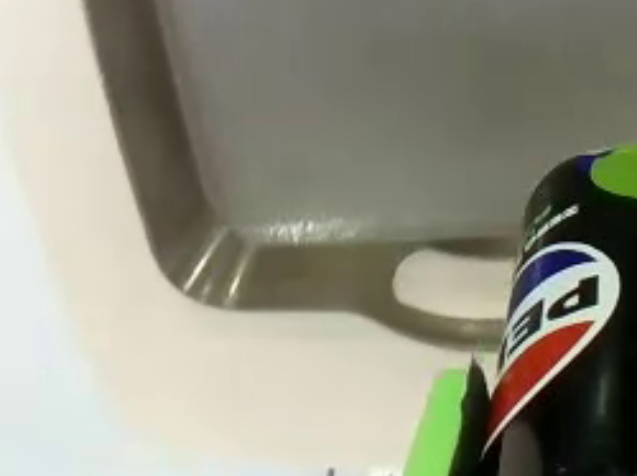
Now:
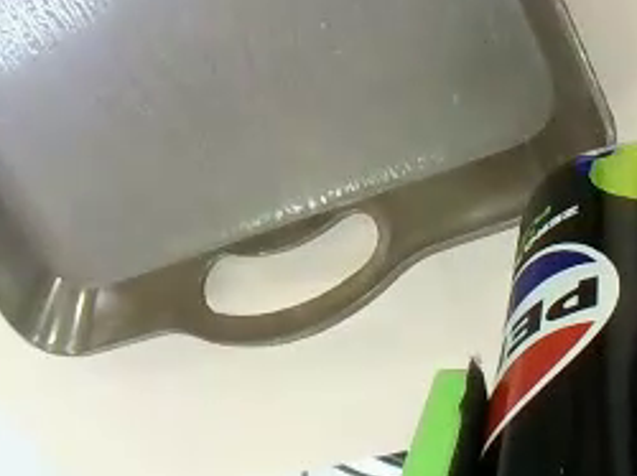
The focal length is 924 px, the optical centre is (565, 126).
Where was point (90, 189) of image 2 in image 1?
[296, 145]
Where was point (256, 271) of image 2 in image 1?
[442, 272]
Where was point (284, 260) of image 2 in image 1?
[487, 269]
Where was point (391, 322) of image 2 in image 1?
hidden
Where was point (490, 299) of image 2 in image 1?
out of view
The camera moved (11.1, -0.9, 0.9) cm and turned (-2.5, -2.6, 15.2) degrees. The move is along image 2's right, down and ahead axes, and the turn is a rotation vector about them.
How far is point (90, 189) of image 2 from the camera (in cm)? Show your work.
Same point in image 1: (296, 145)
Lens distortion: too large to triangulate
Depth by eye: about 35.0 cm
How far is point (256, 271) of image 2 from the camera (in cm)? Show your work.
Same point in image 1: (442, 272)
Lens distortion: too large to triangulate
Depth by eye: about 35.8 cm
